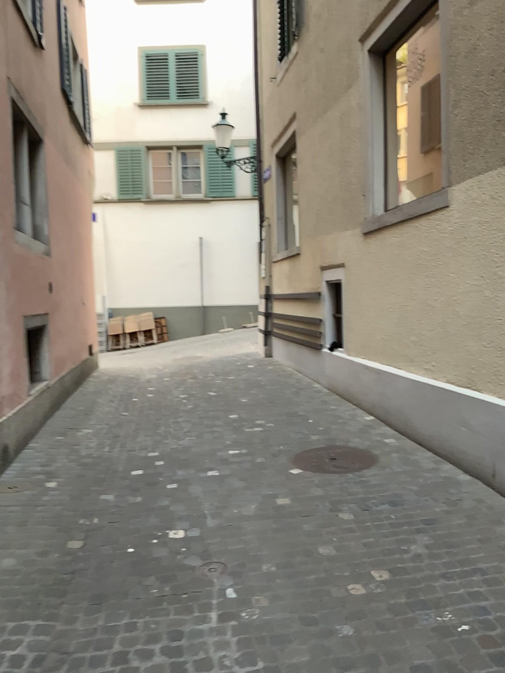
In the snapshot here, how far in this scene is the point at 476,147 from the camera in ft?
12.9

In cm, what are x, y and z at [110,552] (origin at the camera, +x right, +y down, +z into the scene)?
(-81, 123, 319)

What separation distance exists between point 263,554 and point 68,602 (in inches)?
40.1

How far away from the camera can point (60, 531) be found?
3.44 m

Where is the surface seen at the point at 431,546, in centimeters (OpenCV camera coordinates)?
(96, 115, 306)

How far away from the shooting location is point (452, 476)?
4.10 metres

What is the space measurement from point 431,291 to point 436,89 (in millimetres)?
1694

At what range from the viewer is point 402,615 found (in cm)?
249

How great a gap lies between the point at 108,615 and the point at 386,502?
74.7 inches

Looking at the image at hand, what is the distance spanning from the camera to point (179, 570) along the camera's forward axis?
2.96 meters

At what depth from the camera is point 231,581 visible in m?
2.83

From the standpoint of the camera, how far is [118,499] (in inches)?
155

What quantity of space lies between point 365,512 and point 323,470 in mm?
833

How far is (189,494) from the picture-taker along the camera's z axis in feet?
13.2

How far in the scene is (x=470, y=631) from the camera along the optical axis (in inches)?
92.8

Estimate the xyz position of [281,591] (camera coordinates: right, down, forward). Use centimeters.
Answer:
(13, 124, 272)
